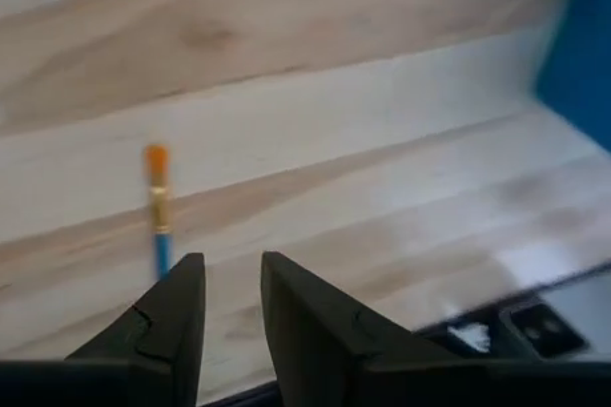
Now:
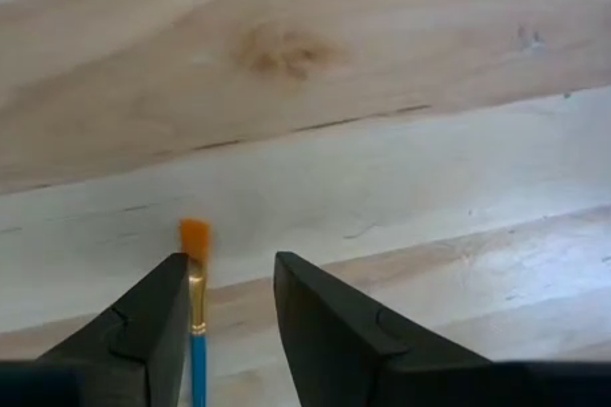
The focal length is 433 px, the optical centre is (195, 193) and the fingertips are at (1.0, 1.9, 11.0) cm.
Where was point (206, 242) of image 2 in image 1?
[166, 164]
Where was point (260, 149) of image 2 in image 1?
[200, 97]
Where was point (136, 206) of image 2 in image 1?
[119, 137]
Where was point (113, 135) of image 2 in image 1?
[106, 87]
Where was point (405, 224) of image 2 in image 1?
[297, 150]
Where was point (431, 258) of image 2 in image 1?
[319, 176]
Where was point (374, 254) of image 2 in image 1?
[279, 172]
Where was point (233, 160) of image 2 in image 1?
[183, 104]
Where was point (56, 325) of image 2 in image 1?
[67, 230]
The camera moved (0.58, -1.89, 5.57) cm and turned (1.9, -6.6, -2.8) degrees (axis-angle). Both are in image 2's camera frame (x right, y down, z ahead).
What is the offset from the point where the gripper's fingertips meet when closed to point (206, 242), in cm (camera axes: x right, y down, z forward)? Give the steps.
In image 1: (166, 164)
Lens distortion: small
Corrected for the turn = (166, 164) rotated by (-1.9, 6.6, 2.8) degrees = (217, 178)
Disparity in y = 178 - 242 = -64 px
Pixels from centre = 178 - 193 = -15 px
Depth = (focal length * move down - pixels from centre * move ahead) / disparity = (433 * (-1.89) - (-15) * 5.57) / (-64) = (-818.37 - (-83.55)) / (-64) = -734.82 / (-64) = 11.5 cm
Right of the camera = (x - centre x) * depth / focal length = (206 - 195) * 11.5 / 433 = 0.3 cm
Down from the camera = (y - centre y) * depth / focal length = (242 - 193) * 11.5 / 433 = 1.3 cm
From the fingertips = (right, down, depth) - fingertips = (0.3, 1.3, 11.5) - (1.0, 1.9, 11.0) = (-0.7, -0.6, 0.5) cm
Between the fingers? maybe
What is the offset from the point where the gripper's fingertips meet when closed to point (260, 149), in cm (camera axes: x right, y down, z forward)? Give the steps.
In image 1: (200, 97)
Lens distortion: small
Corrected for the turn = (200, 97) rotated by (-1.9, 6.6, 2.8) degrees = (254, 113)
Disparity in y = 113 - 149 = -36 px
Pixels from centre = 113 - 193 = -80 px
Depth = (focal length * move down - pixels from centre * move ahead) / disparity = (433 * (-1.89) - (-80) * 5.57) / (-36) = (-818.37 - (-445.6)) / (-36) = -372.77 / (-36) = 10.4 cm
Right of the camera = (x - centre x) * depth / focal length = (260 - 195) * 10.4 / 433 = 1.6 cm
Down from the camera = (y - centre y) * depth / focal length = (149 - 193) * 10.4 / 433 = -1.1 cm
From the fingertips = (right, down, depth) - fingertips = (1.6, -1.1, 10.4) - (1.0, 1.9, 11.0) = (0.6, -3.0, -0.6) cm
Between the fingers? no
